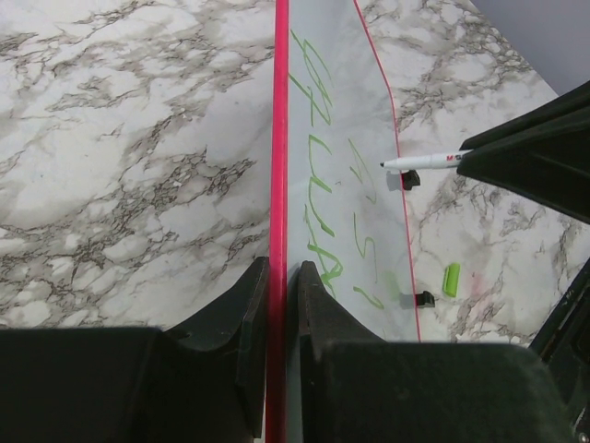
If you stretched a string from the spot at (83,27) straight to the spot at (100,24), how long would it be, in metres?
0.018 metres

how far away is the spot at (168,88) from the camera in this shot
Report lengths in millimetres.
415 millimetres

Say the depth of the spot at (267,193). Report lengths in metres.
0.404 metres

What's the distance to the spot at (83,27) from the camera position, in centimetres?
41.2 centimetres

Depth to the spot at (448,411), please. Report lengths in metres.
0.030 metres

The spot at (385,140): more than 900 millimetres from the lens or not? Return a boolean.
False

